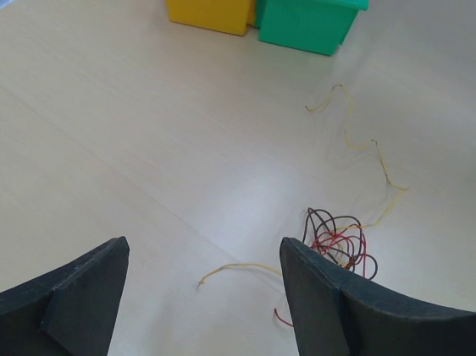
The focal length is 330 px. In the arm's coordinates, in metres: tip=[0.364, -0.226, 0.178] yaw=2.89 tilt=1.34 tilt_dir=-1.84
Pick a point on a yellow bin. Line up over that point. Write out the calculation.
Yellow bin: pixel (226, 16)
Where the gripper would land: (197, 305)
Error right in the picture ≈ 0.029 m
Error up in the picture ≈ 0.333 m
Picture right, in the arm's axes = (cos(yaw), sin(yaw)) = (cos(2.89), sin(2.89)) = (-0.969, 0.249)
Picture up, in the arm's axes = (-sin(yaw), cos(yaw)) = (-0.249, -0.969)
Move = error right * picture right + error up * picture up = 0.029 * (-0.969, 0.249) + 0.333 * (-0.249, -0.969) = (-0.111, -0.315) m
New position = tip + move = (0.364, -0.226) + (-0.111, -0.315) = (0.253, -0.541) m
Distance to move = sqrt((-0.111)^2 + (-0.315)^2) = 0.334 m
Already lined up (within 0.02 m)? 0.334 >= 0.02, so no
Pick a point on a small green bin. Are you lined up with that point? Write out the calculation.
Small green bin: pixel (312, 25)
Where the gripper would land: (197, 305)
Error right in the picture ≈ 0.136 m
Error up in the picture ≈ 0.329 m
Picture right, in the arm's axes = (cos(yaw), sin(yaw)) = (cos(2.89), sin(2.89)) = (-0.969, 0.249)
Picture up, in the arm's axes = (-sin(yaw), cos(yaw)) = (-0.249, -0.969)
Move = error right * picture right + error up * picture up = 0.136 * (-0.969, 0.249) + 0.329 * (-0.249, -0.969) = (-0.214, -0.285) m
New position = tip + move = (0.364, -0.226) + (-0.214, -0.285) = (0.150, -0.511) m
Distance to move = sqrt((-0.214)^2 + (-0.285)^2) = 0.356 m
Lined up (within 0.02 m)? 0.356 >= 0.02, so no
